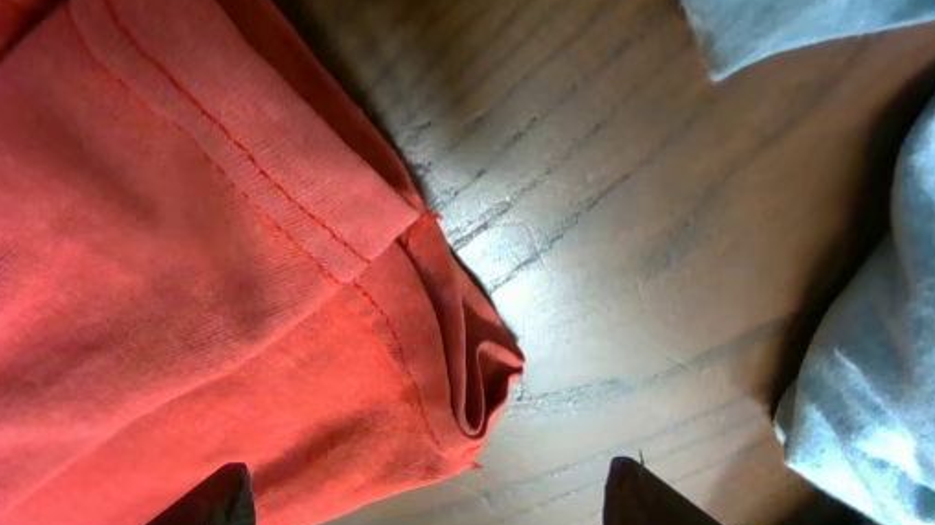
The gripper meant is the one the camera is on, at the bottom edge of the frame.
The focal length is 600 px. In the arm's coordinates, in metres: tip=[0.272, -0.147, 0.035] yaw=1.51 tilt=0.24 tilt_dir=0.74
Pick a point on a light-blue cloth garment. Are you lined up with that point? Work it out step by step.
Light-blue cloth garment: pixel (899, 411)
Spot straight below the gripper: (393, 353)
Offset right in the picture ≈ 0.106 m
Offset up in the picture ≈ -0.011 m
Picture right, in the arm's axes = (cos(yaw), sin(yaw)) = (cos(1.51), sin(1.51)) = (0.061, 0.998)
Picture up, in the arm's axes = (-sin(yaw), cos(yaw)) = (-0.998, 0.061)
Move = offset right · picture right + offset up · picture up = 0.106 · (0.061, 0.998) + (-0.011) · (-0.998, 0.061) = (0.017, 0.105) m
Target = tip + move = (0.272, -0.147) + (0.017, 0.105) = (0.289, -0.042) m
Length of the move = √(0.017² + 0.105²) = 0.106 m
Lined up (within 0.02 m)? 0.106 ≥ 0.02, so no
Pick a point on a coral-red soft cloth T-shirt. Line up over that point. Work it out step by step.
Coral-red soft cloth T-shirt: pixel (162, 299)
Spot straight below the gripper: (393, 353)
Offset right in the picture ≈ -0.042 m
Offset up in the picture ≈ 0.019 m
Picture right, in the arm's axes = (cos(yaw), sin(yaw)) = (cos(1.51), sin(1.51)) = (0.061, 0.998)
Picture up, in the arm's axes = (-sin(yaw), cos(yaw)) = (-0.998, 0.061)
Move = offset right · picture right + offset up · picture up = -0.042 · (0.061, 0.998) + 0.019 · (-0.998, 0.061) = (-0.022, -0.041) m
Target = tip + move = (0.272, -0.147) + (-0.022, -0.041) = (0.250, -0.188) m
Length of the move = √((-0.022)² + (-0.041)²) = 0.047 m
Lined up already (within 0.02 m)? 0.047 ≥ 0.02, so no
